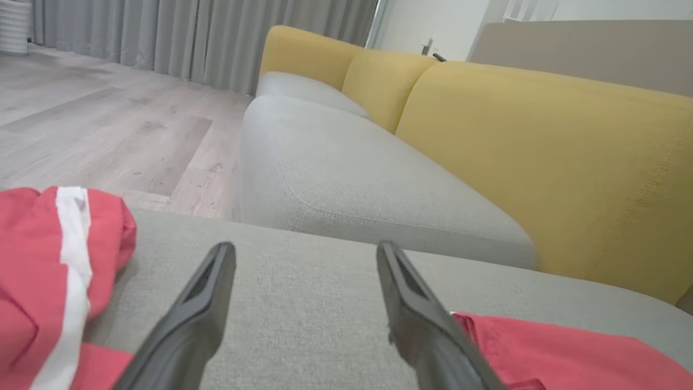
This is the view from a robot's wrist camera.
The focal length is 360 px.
As the crow flies, the spot at column 155, row 128 to the folded garment near column 601, row 377 is 1.94 m.
Given the folded garment near column 601, row 377 and the spot at column 472, row 129, the farther one from the lens is the spot at column 472, row 129.
In this image, the depth of the spot at column 475, row 61 is roughly 1.82 m.
Along the camera's viewing axis, the spot at column 189, row 48 is 3.25 m out.
Of the spot at column 549, row 142 and the spot at column 155, row 128, the more remote from the camera is the spot at column 155, row 128.
